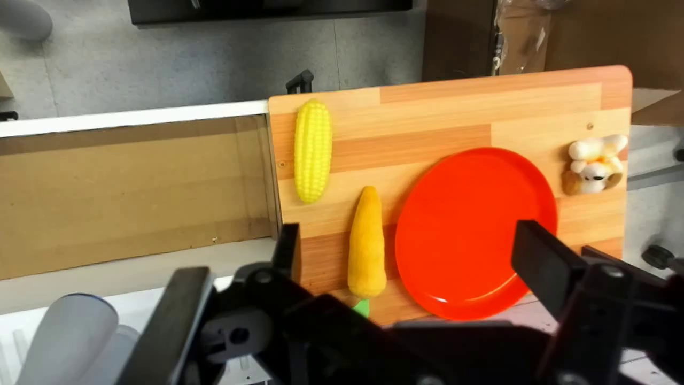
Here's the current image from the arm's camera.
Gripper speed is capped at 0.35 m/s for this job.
<question>What's farther from the viewpoint: pixel x=84, y=60 or pixel x=628, y=94?</question>
<answer>Pixel x=84, y=60.</answer>
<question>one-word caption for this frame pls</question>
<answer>Tabletop</answer>
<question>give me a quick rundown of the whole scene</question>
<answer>A wooden board holds a toy corn cob, a yellow-orange carrot-shaped toy, a red plate and a small white and tan plush animal. An open cardboard-colored box with white edges sits to the left, and dark gripper parts cover the bottom of the view. Grey floor shows along the top.</answer>
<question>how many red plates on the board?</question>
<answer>There is one red plate on the board.</answer>
<question>i need the depth for the carrot plush toy located at x=366, y=243</question>
<answer>Approx. 36.7 centimeters.</answer>
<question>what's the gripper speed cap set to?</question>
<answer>0.35 m/s</answer>
<question>Is the wooden counter located at x=408, y=125 more in the foreground than pixel x=577, y=359? (Y/N)</question>
<answer>N.</answer>
